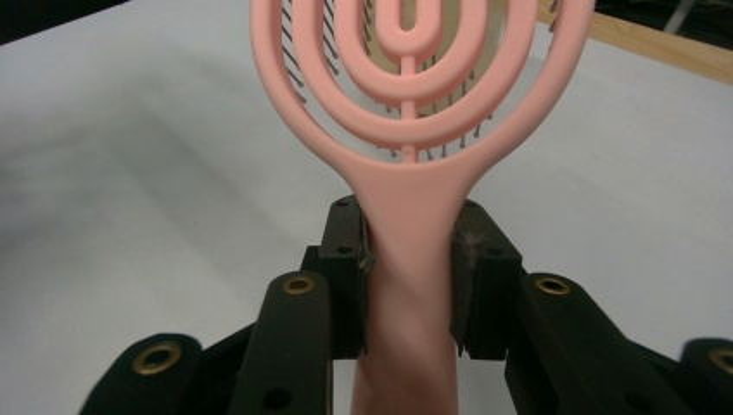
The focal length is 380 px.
How far away from the viewer does the surface at (61, 149) sit in cm?
27.9 centimeters
How far away from the viewer does the surface at (158, 185) sit in cm?
25.2 centimeters
How far away from the viewer does the surface at (279, 147) sit in cm?
26.7 centimeters
How far away from the viewer does the surface at (637, 63) sit in cm?
31.2 centimeters
